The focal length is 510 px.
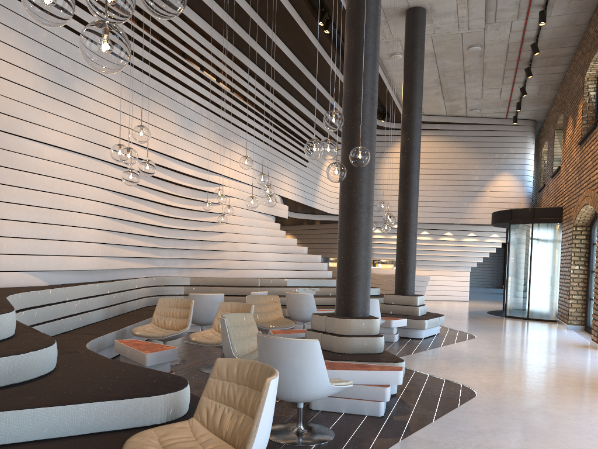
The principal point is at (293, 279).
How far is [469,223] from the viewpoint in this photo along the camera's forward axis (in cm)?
1716

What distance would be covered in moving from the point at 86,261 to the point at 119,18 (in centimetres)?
523

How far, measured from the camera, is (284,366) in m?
3.55

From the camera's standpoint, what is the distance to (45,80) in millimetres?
5777

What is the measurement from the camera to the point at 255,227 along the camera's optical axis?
439 inches

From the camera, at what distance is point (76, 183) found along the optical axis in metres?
6.30

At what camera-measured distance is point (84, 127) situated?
6368 mm

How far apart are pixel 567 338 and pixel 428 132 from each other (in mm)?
9573

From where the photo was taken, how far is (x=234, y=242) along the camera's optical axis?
408 inches

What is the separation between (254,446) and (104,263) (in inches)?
215

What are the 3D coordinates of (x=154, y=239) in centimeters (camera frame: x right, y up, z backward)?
(-239, 69, -889)

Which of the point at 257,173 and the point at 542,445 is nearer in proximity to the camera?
the point at 542,445

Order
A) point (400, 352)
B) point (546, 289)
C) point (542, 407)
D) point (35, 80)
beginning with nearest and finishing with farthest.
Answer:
point (542, 407) → point (35, 80) → point (400, 352) → point (546, 289)

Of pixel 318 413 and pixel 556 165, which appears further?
pixel 556 165

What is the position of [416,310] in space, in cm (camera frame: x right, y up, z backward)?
(223, -55, -934)

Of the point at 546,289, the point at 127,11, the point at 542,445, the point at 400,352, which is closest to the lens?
the point at 127,11

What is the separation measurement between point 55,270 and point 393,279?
13.2 metres

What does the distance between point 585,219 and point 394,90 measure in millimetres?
6412

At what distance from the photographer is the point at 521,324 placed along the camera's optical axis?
1169 centimetres

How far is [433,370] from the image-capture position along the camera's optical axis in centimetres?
631

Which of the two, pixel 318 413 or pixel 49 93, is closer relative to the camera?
pixel 318 413

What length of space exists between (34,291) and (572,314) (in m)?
10.4

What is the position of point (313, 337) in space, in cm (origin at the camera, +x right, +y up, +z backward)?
(22, -62, -557)
